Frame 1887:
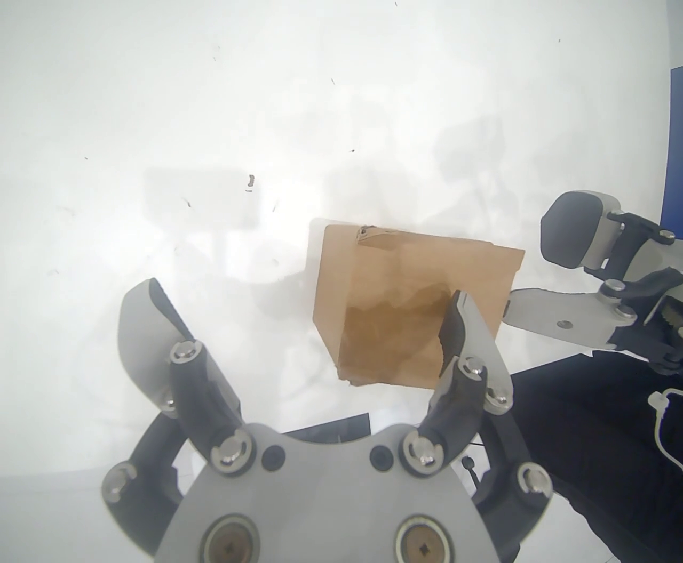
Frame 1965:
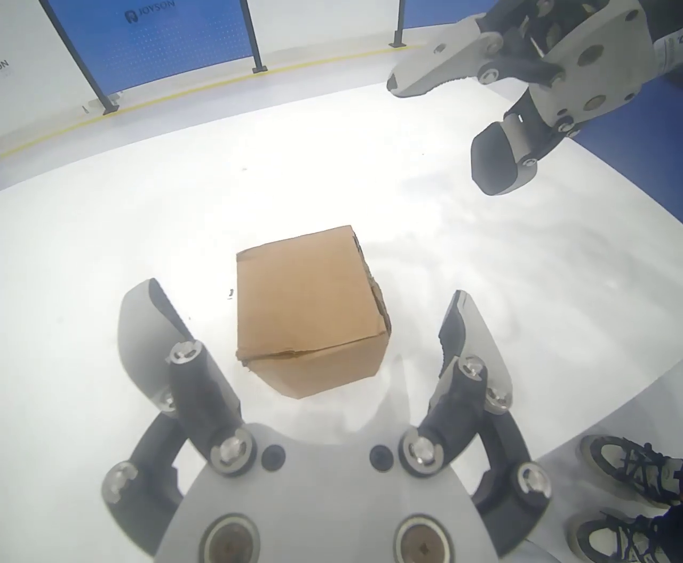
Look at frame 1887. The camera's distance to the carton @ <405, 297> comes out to 130 mm.
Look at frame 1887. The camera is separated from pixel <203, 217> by 174 mm.
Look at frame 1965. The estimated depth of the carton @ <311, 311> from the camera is 142 mm.
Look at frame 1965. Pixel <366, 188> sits 323 mm from the camera.
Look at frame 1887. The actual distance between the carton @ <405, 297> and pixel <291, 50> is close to 180 mm.
